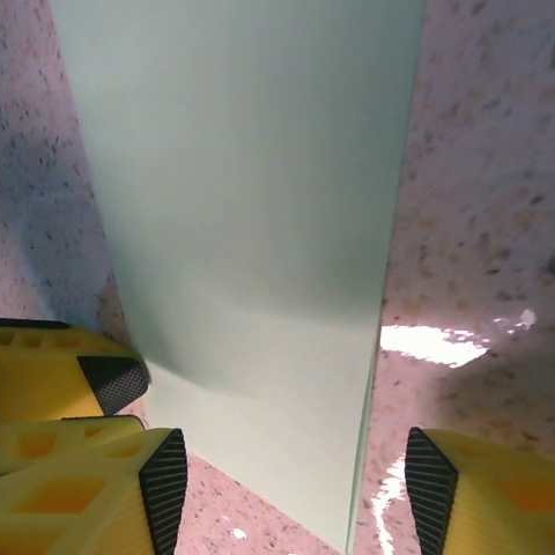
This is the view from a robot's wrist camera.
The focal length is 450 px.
The green paper sheet at pixel (243, 121) — depth? 9.7 centimeters.
What planar nudge makes the fingers point straight at the green paper sheet at pixel (243, 121)? 1.2 centimeters left and 6.0 centimeters up.
